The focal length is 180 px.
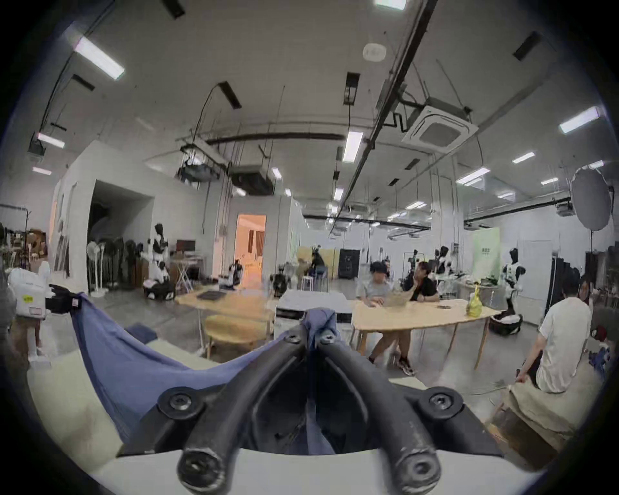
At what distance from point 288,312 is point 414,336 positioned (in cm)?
239.7

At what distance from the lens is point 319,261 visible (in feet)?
20.189

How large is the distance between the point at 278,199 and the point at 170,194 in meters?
3.607

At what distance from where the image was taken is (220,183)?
18.368ft

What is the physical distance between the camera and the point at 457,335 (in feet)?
7.229

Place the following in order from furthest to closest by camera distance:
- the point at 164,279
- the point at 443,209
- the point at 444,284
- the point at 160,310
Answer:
1. the point at 443,209
2. the point at 444,284
3. the point at 164,279
4. the point at 160,310

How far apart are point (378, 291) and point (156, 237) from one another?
4128 millimetres

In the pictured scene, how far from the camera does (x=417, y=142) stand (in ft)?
8.216

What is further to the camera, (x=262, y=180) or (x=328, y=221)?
(x=328, y=221)

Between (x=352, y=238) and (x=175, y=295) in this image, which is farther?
(x=352, y=238)

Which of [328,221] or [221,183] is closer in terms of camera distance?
[221,183]

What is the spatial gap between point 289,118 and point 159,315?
513.3 centimetres

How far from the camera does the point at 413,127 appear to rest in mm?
2151

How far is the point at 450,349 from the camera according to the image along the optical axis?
178.5 centimetres

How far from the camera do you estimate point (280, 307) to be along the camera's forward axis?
4.317 ft

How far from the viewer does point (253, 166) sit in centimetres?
480.9

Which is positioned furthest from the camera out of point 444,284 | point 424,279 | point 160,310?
point 444,284

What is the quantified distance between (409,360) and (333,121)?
5037mm

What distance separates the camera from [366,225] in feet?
24.360

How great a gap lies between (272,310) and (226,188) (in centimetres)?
568.8

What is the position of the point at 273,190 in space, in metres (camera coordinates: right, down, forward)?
(-1.309, -2.050, 6.340)

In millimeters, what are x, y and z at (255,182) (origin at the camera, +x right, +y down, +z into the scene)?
(-1655, -1986, 5247)

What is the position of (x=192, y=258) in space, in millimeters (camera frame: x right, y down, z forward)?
(-3361, 314, 4591)
